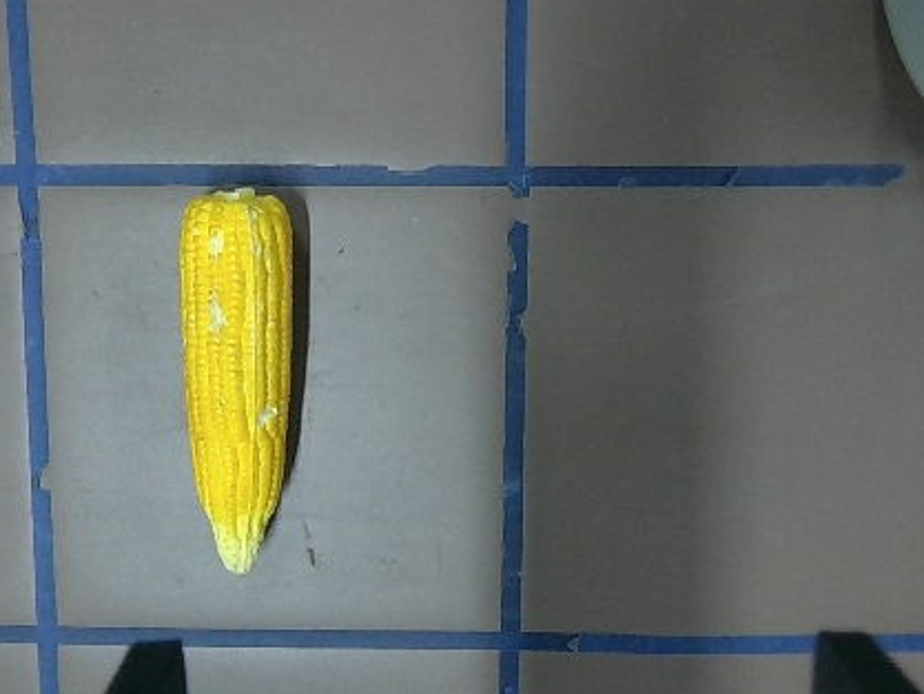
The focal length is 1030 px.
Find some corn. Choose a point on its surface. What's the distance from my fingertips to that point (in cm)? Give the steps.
Where the fingertips would meet: at (491, 661), depth ~ 16.0 cm
Corn: at (235, 245), depth ~ 45.4 cm
Forward = object depth - fingertip depth = 45.4 - 16.0 = 29.4 cm
Right of the fingertips ~ -9.0 cm
Down from the fingertips ~ -7.8 cm
Distance = sqrt(forward**2 + right**2 + down**2) = sqrt(29.4**2 + (-9.0)**2 + (-7.8)**2) = 31.7 cm
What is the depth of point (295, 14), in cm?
48.4
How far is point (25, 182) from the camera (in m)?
0.498
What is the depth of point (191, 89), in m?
0.490
